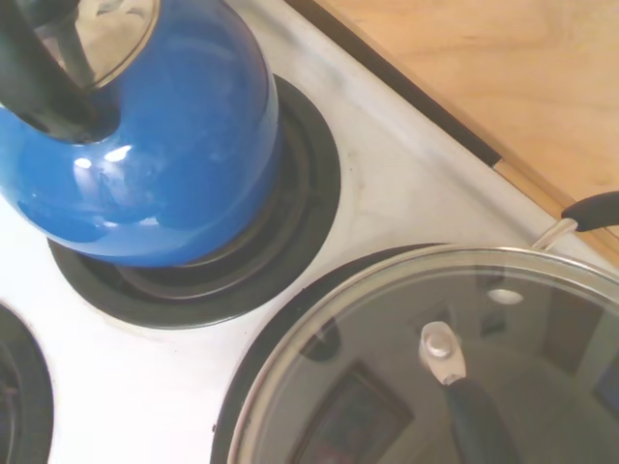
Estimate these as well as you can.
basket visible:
No.
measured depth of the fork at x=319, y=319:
Not in view.
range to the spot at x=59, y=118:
207 millimetres.
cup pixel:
Cup not visible.
